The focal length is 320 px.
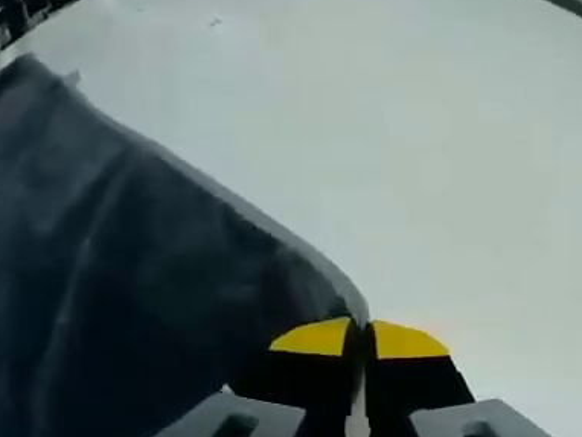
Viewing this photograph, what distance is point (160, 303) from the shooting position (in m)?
0.129

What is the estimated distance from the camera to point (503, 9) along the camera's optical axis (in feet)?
1.107

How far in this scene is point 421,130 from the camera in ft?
0.599

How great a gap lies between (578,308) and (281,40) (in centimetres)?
30.7

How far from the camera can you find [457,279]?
0.418 feet

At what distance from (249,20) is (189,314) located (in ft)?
1.019

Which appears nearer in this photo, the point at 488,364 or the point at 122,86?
the point at 488,364

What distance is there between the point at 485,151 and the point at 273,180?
129 mm

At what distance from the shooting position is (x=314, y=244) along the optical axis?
0.472 feet

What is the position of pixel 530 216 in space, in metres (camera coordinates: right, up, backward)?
(0.128, -0.003, -0.139)

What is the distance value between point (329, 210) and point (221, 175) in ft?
0.205

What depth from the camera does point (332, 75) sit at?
0.735ft

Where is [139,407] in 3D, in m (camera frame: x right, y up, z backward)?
(-0.064, -0.077, -0.103)

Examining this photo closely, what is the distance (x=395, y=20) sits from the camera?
28.9cm

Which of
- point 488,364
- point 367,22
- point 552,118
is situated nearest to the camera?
point 488,364

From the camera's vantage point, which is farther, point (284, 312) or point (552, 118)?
point (552, 118)

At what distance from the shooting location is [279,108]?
204 millimetres
